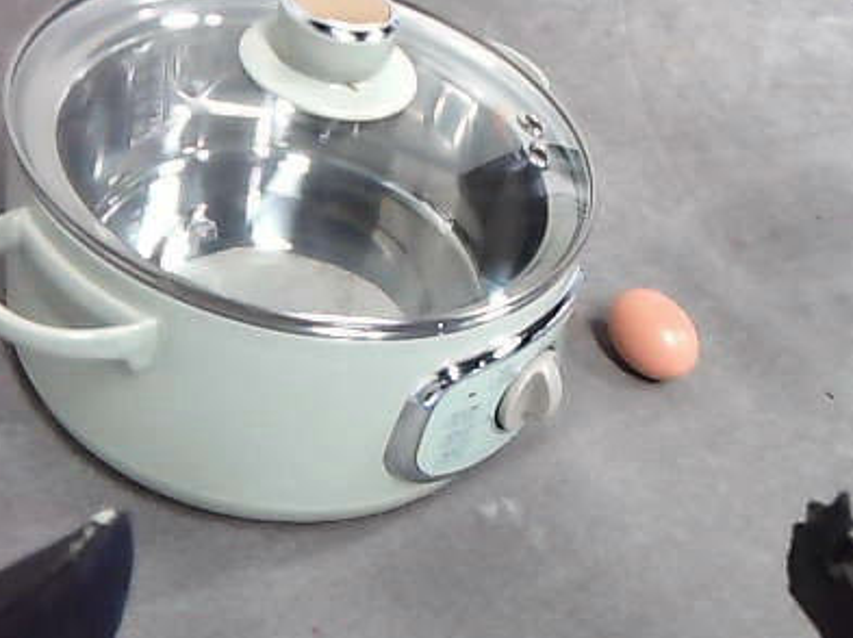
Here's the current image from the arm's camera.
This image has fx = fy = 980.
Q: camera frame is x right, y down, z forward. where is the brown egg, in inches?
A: (4.1, -0.2, 21.6)
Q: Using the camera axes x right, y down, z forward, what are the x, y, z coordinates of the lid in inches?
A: (-2.5, -3.5, 14.6)
